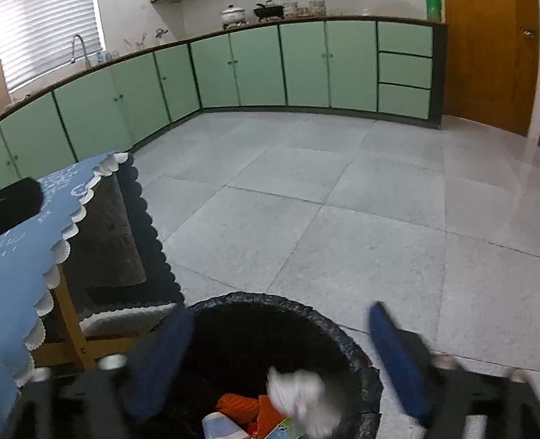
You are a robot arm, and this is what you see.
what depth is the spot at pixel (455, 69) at Roughly 164.1 cm from the viewpoint.
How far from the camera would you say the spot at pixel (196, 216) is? Around 113.6 cm.
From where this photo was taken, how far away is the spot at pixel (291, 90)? It's 200.8 cm away.
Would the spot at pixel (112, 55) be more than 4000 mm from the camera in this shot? No
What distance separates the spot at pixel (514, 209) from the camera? 89.1 cm or so.
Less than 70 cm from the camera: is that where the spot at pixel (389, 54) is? No
